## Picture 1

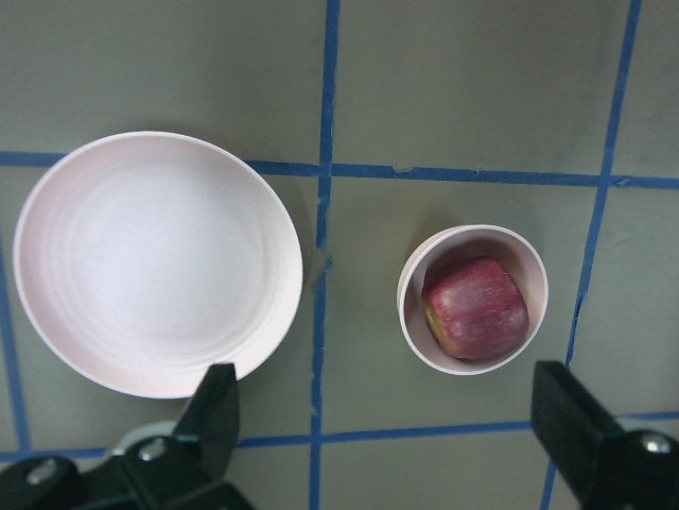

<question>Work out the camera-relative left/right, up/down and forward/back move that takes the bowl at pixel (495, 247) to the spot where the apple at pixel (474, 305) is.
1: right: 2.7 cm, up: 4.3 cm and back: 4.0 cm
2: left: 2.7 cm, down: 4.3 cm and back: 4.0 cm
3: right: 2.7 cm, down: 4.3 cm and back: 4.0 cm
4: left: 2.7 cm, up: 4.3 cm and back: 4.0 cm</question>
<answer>2: left: 2.7 cm, down: 4.3 cm and back: 4.0 cm</answer>
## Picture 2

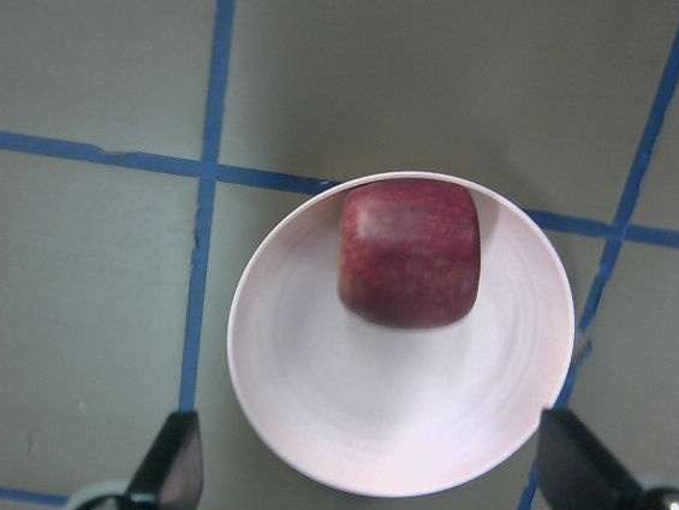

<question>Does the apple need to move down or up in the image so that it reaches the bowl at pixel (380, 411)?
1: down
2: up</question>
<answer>1: down</answer>
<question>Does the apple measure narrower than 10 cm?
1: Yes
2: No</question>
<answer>1: Yes</answer>
